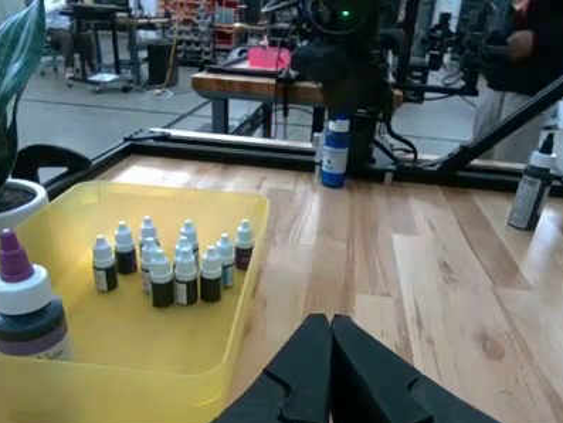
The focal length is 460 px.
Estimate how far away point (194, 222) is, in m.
0.451
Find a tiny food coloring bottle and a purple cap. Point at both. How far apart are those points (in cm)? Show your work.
Tiny food coloring bottle: at (105, 261), depth ≈ 38.5 cm
Purple cap: at (16, 270), depth ≈ 22.2 cm
Difference across the image ≈ 2.3 cm
Depth difference = 38.5 − 22.2 = 16.3 cm
Total distance = √(difference across the image² + depth difference²) = √(2.3² + 16.3²) = 16.5 cm
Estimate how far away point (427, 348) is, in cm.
35.5
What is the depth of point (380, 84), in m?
0.645
